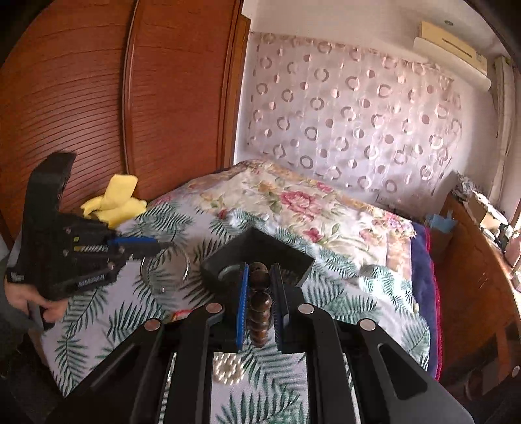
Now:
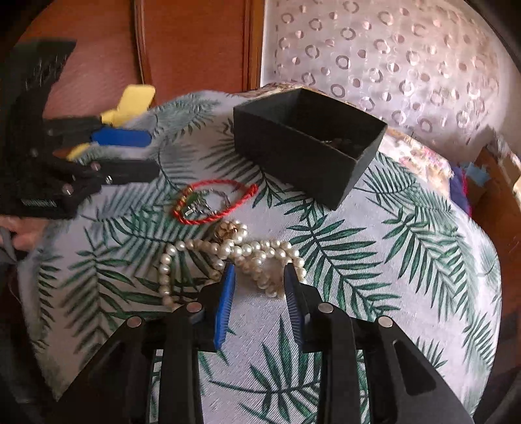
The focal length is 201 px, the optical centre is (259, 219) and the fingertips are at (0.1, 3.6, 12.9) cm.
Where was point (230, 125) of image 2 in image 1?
[199, 254]
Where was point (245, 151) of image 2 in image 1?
[208, 287]
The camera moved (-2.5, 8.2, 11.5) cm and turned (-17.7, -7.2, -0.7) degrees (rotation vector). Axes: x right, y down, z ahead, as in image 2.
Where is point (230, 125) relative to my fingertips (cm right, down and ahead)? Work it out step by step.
Match in image 1: (199, 254)
Lens distortion: too large to triangulate
Estimated depth: about 26.2 cm
Right of the camera: about -4.1 cm
Down from the camera: about -13.5 cm
From the fingertips = (right, down, depth) - fingertips = (-4.1, -13.5, 26.2) - (0.1, 3.6, 12.9) = (-4.2, -17.1, 13.3) cm
Would the fingertips close on that exact spot? no
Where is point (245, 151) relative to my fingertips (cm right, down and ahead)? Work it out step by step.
Match in image 1: (208, 287)
Lens distortion: too large to triangulate
Estimated depth: about 20.3 cm
Right of the camera: about -1.5 cm
Down from the camera: about -7.2 cm
From the fingertips = (right, down, depth) - fingertips = (-1.5, -7.2, 20.3) - (0.1, 3.6, 12.9) = (-1.6, -10.8, 7.4) cm
Would the fingertips close on that exact spot? no
